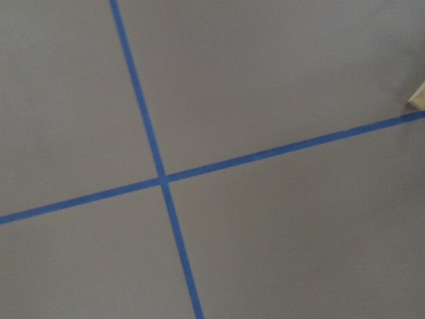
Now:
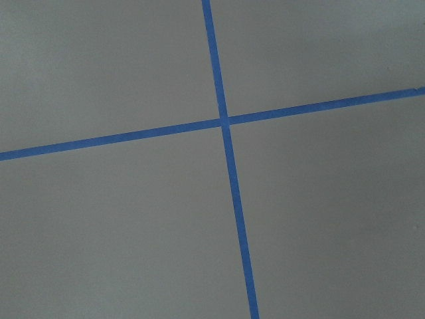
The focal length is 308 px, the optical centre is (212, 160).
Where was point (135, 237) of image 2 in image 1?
[117, 262]
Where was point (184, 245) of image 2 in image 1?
[165, 268]
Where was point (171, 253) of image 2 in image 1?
[152, 276]
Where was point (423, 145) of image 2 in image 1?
[394, 157]
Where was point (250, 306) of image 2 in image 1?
out of view
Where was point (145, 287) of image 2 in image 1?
[128, 311]
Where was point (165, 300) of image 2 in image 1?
out of view
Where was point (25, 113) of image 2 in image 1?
[5, 146]
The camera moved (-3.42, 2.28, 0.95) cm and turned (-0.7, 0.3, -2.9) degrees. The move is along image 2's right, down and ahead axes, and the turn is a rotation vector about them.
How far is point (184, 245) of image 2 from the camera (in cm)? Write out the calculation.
Same point in image 1: (165, 268)
Lens distortion: small
Without the rotation = (165, 268) rotated by (0.7, -0.3, 2.9) degrees = (158, 261)
Parallax in x = 158 − 184 = -26 px
Pixels from centre = 158 − 212 = -54 px
Depth = (focal length × move right − pixels from centre × move ahead) / parallax = (308 × (-3.42) − (-54) × 0.95) / (-26) = (-1053.36 − (-51.3)) / (-26) = -1002.06 / (-26) = 38.5 cm
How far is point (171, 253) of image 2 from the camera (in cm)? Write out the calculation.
Same point in image 1: (152, 276)
Lens distortion: small
Without the rotation = (152, 276) rotated by (0.7, -0.3, 2.9) degrees = (145, 269)
Parallax in x = 145 − 171 = -26 px
Pixels from centre = 145 − 212 = -67 px
Depth = (focal length × move right − pixels from centre × move ahead) / parallax = (308 × (-3.42) − (-67) × 0.95) / (-26) = (-1053.36 − (-63.65)) / (-26) = -989.71 / (-26) = 38.1 cm
